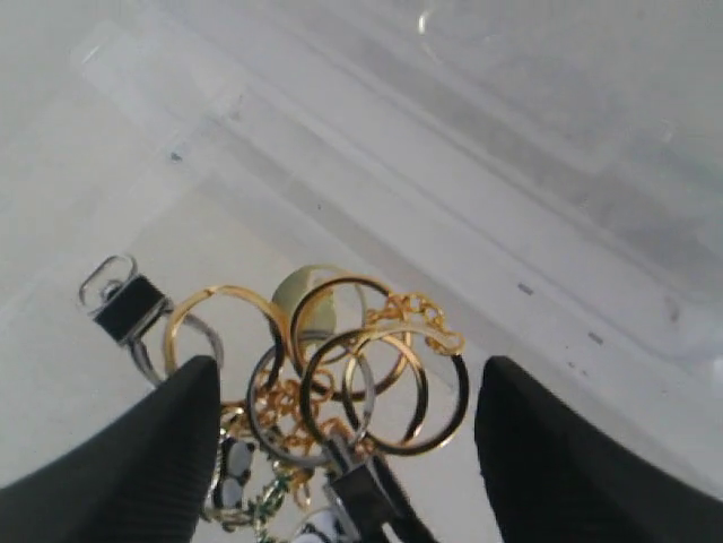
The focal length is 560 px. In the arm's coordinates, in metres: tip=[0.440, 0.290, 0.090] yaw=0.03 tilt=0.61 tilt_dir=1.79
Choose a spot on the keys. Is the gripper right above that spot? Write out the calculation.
Keys: pixel (340, 379)
Going straight down, the gripper lands at: (371, 394)
Gap right in the picture ≈ -0.010 m
Gap up in the picture ≈ 0.004 m
Picture right, in the arm's axes = (cos(yaw), sin(yaw)) = (cos(0.03), sin(0.03)) = (1.000, 0.030)
Picture up, in the arm's axes = (-sin(yaw), cos(yaw)) = (-0.030, 1.000)
Move = gap right × picture right + gap up × picture up = -0.010 × (1.000, 0.030) + 0.004 × (-0.030, 1.000) = (-0.010, 0.004) m
Goal = tip + move = (0.440, 0.290) + (-0.010, 0.004) = (0.430, 0.294) m
Length of the move = √((-0.010)² + 0.004²) = 0.011 m
Lined up (within 0.02 m)? 0.011 < 0.02, so yes
